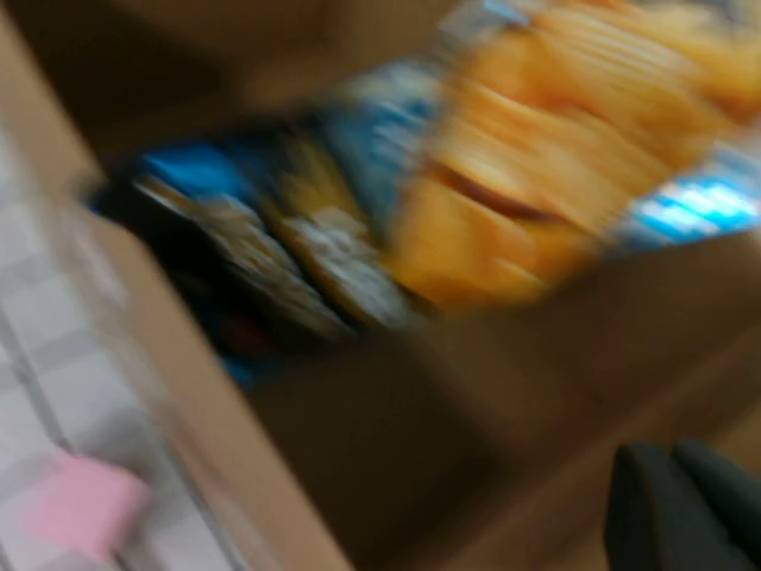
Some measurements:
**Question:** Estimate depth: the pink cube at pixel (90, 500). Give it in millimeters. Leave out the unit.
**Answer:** 291

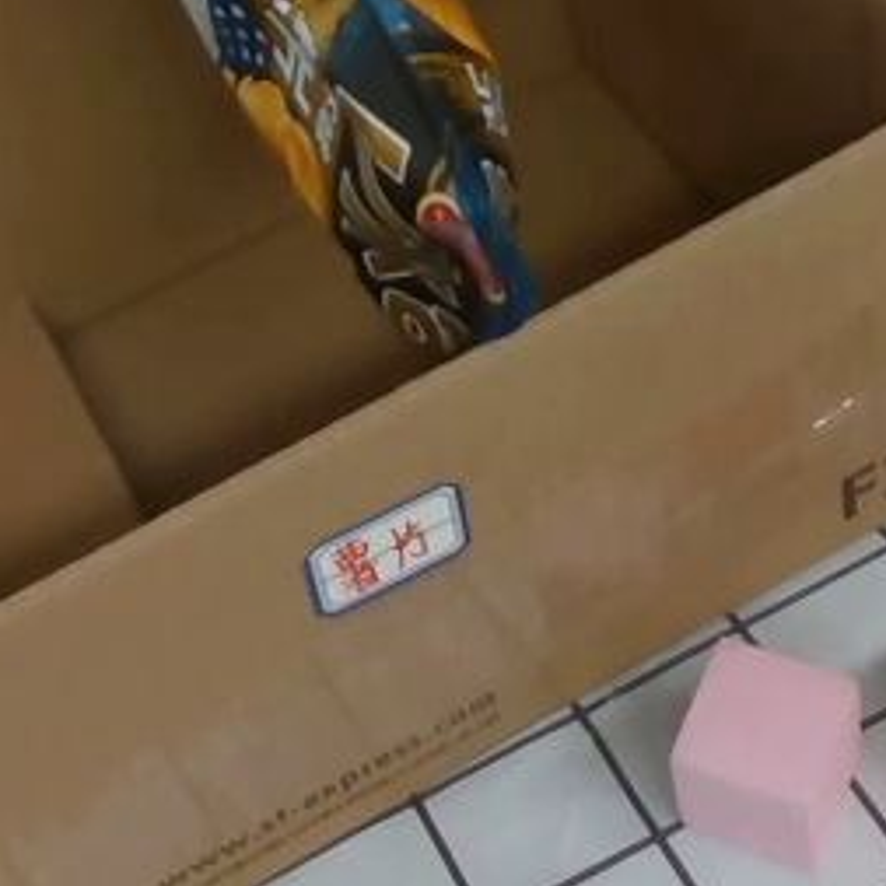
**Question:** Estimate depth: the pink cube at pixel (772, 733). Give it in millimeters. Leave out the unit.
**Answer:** 505

